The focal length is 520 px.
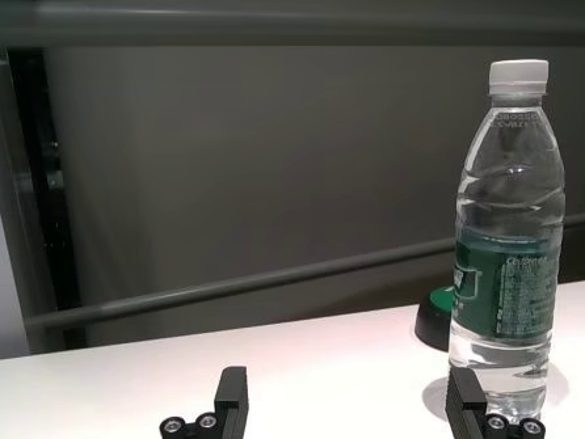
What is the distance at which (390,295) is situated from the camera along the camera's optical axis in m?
1.111

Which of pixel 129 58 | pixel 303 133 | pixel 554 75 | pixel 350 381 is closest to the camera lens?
pixel 350 381

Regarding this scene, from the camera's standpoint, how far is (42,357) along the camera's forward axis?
466mm

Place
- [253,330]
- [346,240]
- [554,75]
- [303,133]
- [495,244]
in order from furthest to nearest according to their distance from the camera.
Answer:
1. [554,75]
2. [346,240]
3. [303,133]
4. [253,330]
5. [495,244]

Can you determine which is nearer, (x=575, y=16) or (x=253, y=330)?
(x=253, y=330)

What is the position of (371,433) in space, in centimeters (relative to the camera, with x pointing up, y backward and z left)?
(-14.0, -32.7, -5.2)

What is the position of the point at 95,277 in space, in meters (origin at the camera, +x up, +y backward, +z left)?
(-0.099, -0.887, 0.335)

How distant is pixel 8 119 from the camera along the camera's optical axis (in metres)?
0.665

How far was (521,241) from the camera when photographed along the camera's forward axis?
0.923ft

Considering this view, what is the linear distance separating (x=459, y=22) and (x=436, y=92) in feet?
0.890

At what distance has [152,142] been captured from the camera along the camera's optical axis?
87.0cm

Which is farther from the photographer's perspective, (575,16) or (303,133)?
(575,16)

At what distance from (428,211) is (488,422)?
979mm

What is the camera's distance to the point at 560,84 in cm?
113.2

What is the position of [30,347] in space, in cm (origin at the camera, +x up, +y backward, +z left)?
(-12.5, -50.6, 25.4)

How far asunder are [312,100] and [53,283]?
1.814 feet

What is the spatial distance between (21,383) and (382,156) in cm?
76.3

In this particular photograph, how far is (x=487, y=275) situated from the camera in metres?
0.293

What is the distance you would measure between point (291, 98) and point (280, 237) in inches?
10.12

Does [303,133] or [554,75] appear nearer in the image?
[303,133]

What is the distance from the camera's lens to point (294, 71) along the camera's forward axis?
3.032 ft

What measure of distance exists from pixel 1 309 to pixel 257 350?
0.242 meters

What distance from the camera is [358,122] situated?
0.986 metres
